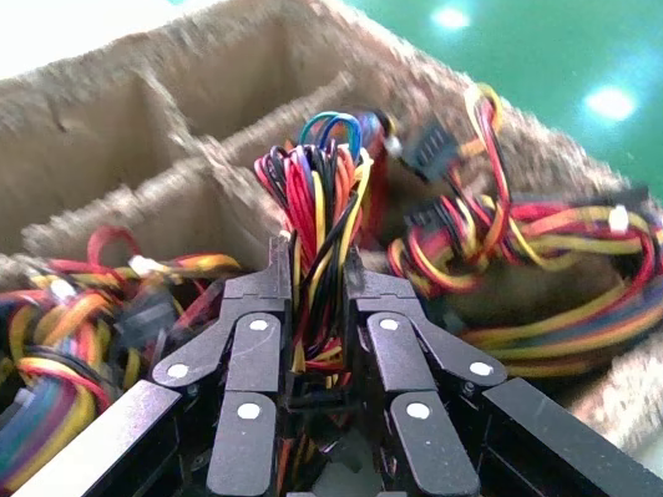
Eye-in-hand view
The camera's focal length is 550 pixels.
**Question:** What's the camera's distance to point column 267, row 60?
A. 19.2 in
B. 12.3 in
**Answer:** B.

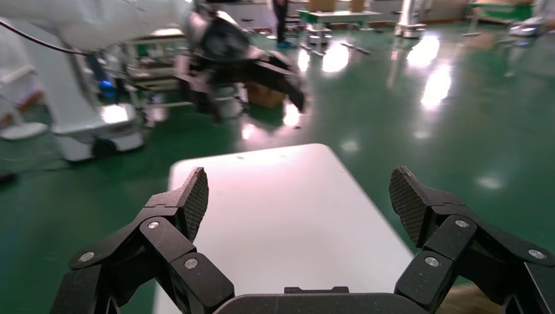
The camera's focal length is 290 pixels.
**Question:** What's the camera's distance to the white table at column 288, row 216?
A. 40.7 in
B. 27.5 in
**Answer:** B.

